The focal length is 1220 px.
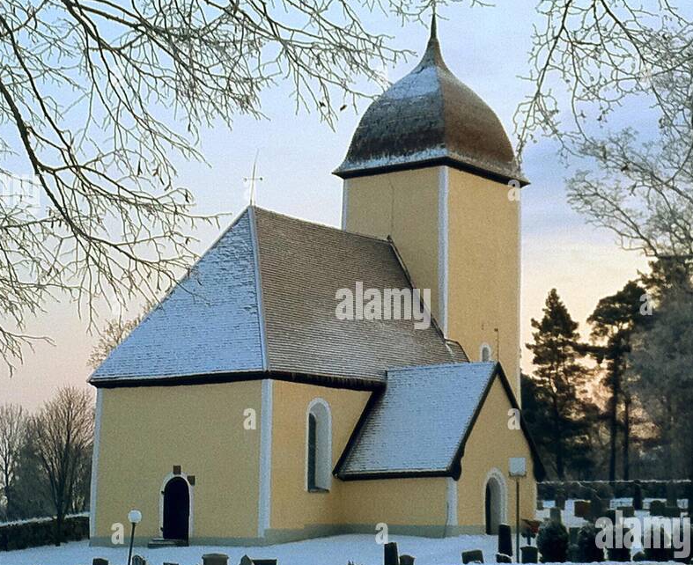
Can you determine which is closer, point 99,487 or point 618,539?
point 618,539

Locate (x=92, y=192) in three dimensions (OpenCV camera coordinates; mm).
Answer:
(-1755, -622, 8547)

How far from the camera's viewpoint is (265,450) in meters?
27.8

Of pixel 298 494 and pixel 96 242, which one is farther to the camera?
pixel 298 494

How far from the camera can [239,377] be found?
28447 millimetres

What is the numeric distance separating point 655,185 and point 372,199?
437 inches

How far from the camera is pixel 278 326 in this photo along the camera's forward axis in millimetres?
29517

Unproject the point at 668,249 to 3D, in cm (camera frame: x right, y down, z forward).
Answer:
(786, -81, 2960)

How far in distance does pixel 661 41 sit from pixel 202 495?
903 inches

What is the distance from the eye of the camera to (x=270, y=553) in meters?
26.2

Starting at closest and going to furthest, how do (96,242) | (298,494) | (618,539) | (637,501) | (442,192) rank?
(96,242) < (618,539) < (298,494) < (442,192) < (637,501)

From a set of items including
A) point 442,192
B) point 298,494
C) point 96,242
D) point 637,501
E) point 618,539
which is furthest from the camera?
point 637,501

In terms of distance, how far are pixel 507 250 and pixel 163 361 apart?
12.6 m

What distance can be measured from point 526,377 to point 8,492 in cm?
2707

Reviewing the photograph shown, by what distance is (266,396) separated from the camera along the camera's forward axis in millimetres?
28047

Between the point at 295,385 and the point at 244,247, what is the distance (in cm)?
434

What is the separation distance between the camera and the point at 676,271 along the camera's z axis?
3414 centimetres

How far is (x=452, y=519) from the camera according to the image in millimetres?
27629

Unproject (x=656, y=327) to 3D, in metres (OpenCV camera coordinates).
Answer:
(9.43, 1.37, 36.81)

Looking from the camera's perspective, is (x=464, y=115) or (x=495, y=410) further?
(x=464, y=115)

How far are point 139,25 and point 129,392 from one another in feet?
74.8

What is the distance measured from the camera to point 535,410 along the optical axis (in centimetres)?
6278

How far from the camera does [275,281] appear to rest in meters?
30.6
